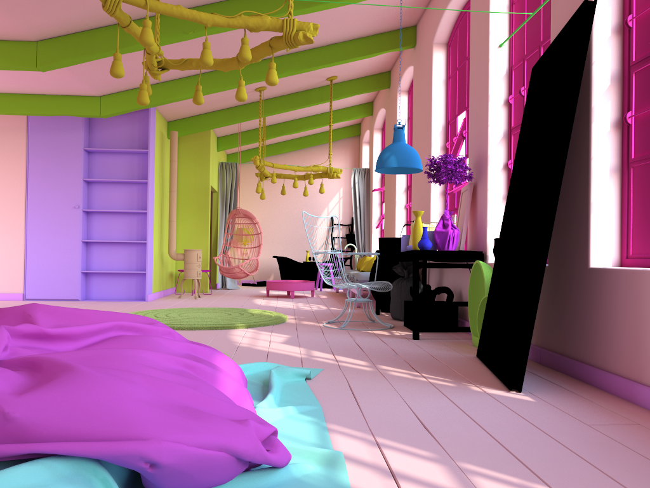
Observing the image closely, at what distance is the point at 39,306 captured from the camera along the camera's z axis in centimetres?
261

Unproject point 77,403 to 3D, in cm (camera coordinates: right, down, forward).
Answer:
(-64, 40, 146)

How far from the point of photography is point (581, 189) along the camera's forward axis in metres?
3.55

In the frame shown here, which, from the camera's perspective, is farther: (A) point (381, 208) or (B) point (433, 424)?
(A) point (381, 208)

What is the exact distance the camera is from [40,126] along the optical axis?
8569 millimetres

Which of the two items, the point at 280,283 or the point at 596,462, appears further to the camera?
the point at 280,283

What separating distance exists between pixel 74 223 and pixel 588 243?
7.49 m

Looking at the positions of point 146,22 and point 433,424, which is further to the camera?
point 146,22

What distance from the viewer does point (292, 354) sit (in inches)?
167

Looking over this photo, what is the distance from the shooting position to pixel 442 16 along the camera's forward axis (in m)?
6.85

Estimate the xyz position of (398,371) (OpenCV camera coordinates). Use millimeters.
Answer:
(481, 792, 3692)

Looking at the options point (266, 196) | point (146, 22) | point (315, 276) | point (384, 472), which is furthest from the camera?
point (266, 196)

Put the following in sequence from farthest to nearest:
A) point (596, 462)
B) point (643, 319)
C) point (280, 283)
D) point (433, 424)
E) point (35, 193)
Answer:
point (280, 283) > point (35, 193) > point (643, 319) > point (433, 424) > point (596, 462)

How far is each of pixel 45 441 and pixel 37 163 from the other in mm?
8267

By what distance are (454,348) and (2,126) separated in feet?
25.0

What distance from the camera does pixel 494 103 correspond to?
5232 mm

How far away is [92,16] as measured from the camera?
222 inches

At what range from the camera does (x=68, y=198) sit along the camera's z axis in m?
8.58

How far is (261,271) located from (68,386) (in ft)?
41.9

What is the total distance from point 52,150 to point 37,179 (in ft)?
1.63

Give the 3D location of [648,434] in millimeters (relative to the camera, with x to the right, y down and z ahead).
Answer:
(1391, 792, 2421)

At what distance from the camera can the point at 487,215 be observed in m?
5.22

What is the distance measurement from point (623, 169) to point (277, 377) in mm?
2444
